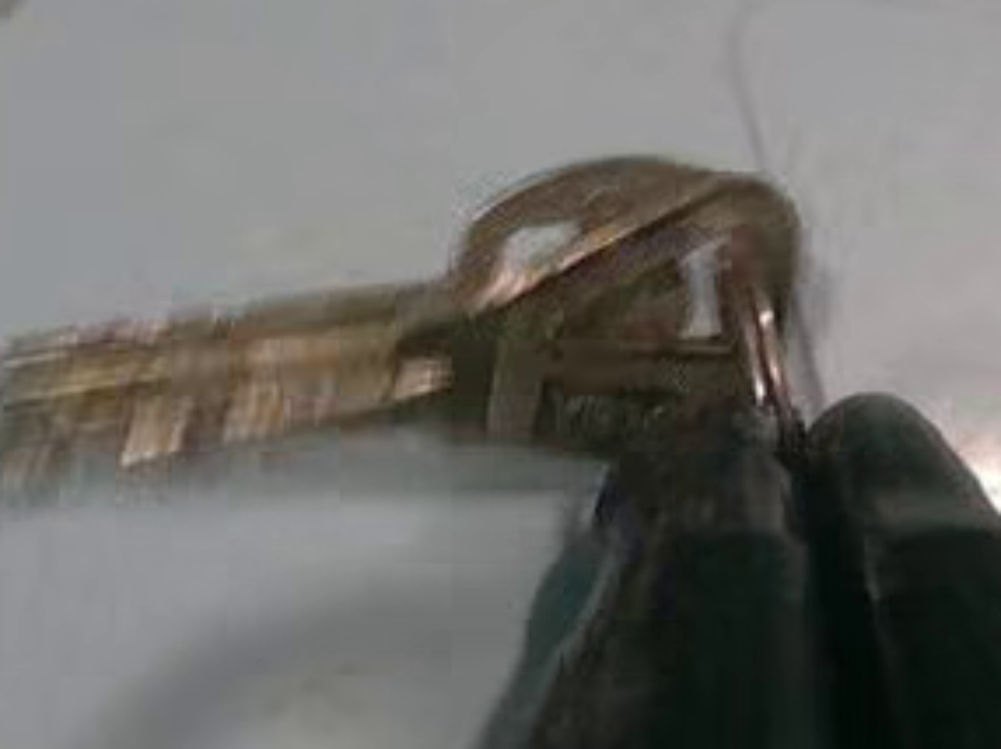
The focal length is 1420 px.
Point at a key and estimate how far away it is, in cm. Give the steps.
Location: (547, 341)
Endpoints: (15, 345), (790, 294)
Span in pixels = √((790 − 15)² + (345 − 294)²) = 777 px
Real span ≈ 5.9 cm
Depth = focal length × real span ÷ span in pixels = 1420 × 5.9 ÷ 777 = 10.8 cm
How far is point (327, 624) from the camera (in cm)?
9.9
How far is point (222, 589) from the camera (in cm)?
9.9
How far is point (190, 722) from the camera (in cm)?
9.4
